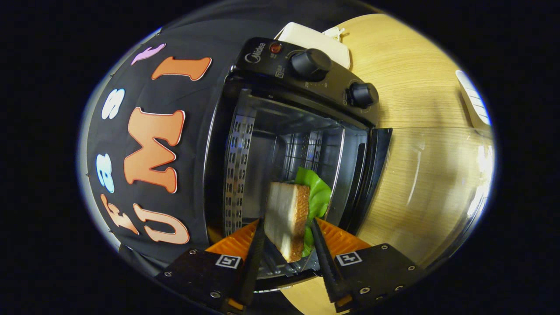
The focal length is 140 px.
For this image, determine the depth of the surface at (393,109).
143mm.

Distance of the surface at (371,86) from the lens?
107mm.

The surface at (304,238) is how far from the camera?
125mm.

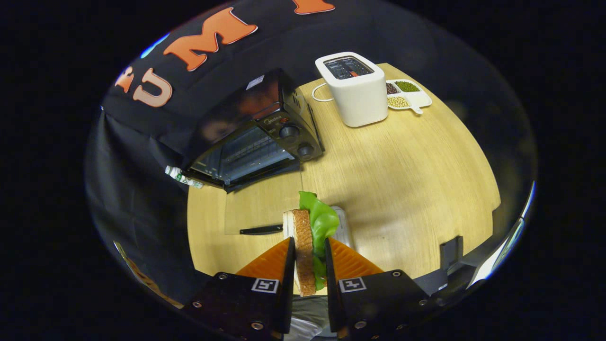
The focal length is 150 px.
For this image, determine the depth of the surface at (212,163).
399mm.

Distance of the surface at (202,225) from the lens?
487mm.

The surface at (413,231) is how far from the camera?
229mm.

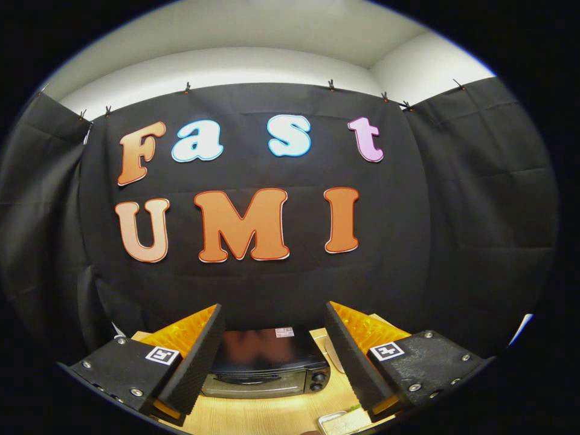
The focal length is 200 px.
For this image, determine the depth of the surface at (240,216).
739mm.

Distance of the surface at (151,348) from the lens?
55mm.

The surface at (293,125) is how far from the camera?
830mm.

